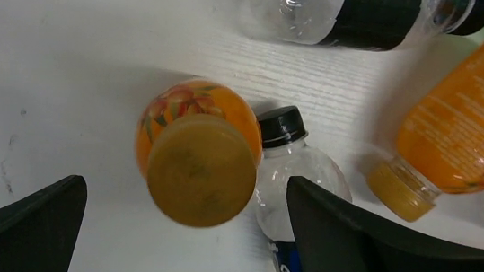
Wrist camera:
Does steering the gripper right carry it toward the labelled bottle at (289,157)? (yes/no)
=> yes
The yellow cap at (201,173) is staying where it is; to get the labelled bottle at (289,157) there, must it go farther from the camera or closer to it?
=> closer
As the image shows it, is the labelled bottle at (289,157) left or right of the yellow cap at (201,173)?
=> right
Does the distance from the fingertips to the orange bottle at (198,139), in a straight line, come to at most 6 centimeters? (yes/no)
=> yes
